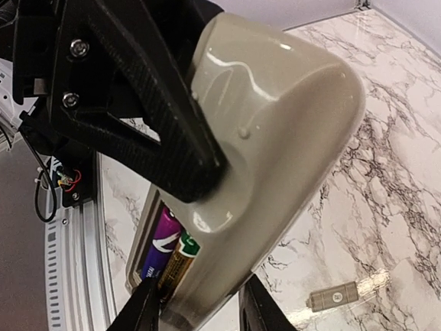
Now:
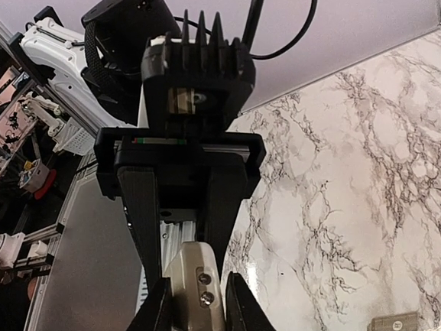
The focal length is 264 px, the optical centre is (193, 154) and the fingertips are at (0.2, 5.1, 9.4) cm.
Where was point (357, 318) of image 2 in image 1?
[293, 294]
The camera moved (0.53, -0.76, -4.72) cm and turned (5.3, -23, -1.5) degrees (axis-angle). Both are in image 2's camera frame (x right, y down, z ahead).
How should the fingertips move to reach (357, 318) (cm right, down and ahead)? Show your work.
In image 1: (293, 294)
Lens distortion: too large to triangulate
Depth ~ 22.0 cm
Right of the camera ~ 18.8 cm
Down from the camera ~ 18.8 cm
Offset = (right, down, depth) - fingertips = (18.8, 18.8, 22.0) - (0.2, 5.1, 9.4) = (18.6, 13.7, 12.6) cm
Would the fingertips close on that exact spot? no
